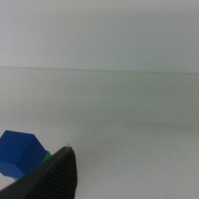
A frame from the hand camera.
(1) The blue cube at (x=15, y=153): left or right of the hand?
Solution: Left.
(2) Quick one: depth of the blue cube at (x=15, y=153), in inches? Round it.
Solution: 14 in.
